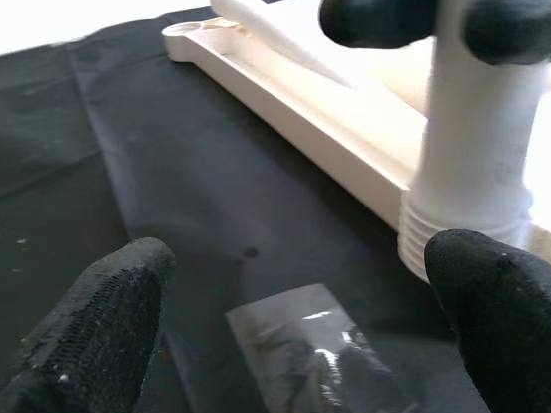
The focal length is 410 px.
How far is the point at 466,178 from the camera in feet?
0.41

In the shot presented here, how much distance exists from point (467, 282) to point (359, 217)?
170 millimetres

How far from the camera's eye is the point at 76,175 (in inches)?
12.95

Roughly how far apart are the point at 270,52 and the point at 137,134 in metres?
0.15

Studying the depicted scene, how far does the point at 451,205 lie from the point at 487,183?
0.01 metres

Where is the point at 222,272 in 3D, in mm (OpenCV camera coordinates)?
(-30, 38, 230)

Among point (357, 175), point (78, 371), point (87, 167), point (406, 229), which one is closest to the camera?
point (78, 371)

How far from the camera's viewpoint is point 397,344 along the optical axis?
0.19 meters

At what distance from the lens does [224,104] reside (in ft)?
1.27

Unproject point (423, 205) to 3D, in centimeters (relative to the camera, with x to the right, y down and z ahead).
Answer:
(5.2, 0.0, 14.1)

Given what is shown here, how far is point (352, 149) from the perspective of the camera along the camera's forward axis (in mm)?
253

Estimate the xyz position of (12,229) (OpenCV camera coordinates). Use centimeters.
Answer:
(-18.7, 1.7, 28.6)

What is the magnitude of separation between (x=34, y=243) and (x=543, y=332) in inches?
11.52

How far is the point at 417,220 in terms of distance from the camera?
0.481ft

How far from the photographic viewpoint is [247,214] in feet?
0.87

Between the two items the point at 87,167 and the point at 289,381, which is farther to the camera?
the point at 87,167

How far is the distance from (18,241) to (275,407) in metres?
0.21

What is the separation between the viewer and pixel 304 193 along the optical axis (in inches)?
10.80

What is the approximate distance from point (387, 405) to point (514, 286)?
0.393 ft

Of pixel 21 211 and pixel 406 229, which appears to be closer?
pixel 406 229

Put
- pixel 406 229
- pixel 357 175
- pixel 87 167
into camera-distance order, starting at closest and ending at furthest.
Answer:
pixel 406 229, pixel 357 175, pixel 87 167

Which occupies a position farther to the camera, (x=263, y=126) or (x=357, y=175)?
(x=263, y=126)

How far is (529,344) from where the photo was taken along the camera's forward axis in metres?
0.07
